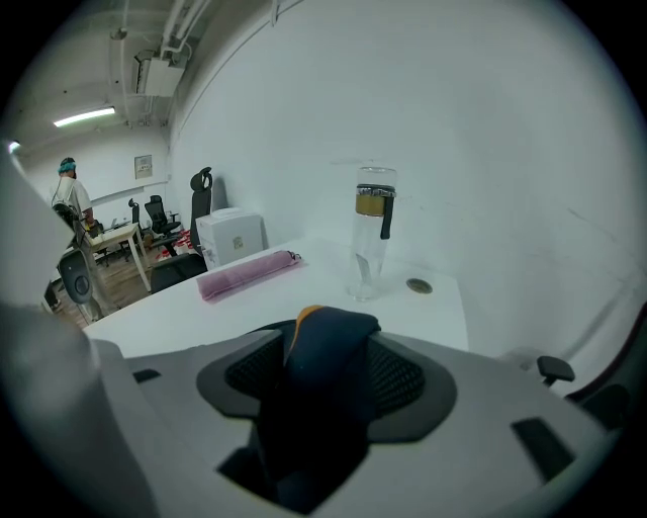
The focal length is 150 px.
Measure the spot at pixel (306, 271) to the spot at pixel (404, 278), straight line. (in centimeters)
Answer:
Just about 26.3 centimeters.
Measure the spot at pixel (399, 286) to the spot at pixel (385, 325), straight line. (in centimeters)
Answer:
Just about 13.7 centimeters.
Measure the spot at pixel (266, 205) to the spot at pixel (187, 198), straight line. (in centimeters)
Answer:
Just about 220.6 centimeters.
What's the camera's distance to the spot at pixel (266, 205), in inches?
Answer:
Close to 30.2 inches.
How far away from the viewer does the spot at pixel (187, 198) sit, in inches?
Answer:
Roughly 72.0 inches.
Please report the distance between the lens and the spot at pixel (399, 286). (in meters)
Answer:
Its depth is about 0.346 meters.
